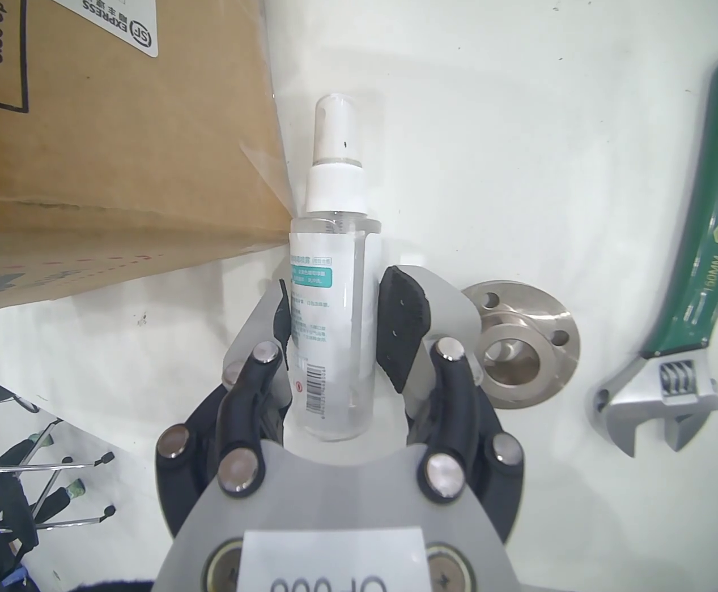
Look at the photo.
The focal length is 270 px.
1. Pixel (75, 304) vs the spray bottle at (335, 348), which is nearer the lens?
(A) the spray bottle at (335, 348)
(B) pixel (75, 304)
A
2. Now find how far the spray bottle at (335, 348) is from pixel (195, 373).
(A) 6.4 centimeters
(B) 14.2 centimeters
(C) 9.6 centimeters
B
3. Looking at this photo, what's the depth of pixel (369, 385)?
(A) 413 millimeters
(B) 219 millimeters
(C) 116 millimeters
C
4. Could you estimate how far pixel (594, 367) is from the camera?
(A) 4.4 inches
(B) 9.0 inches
A
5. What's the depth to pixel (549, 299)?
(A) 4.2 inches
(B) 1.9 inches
A
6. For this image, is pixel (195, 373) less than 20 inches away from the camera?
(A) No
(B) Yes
B
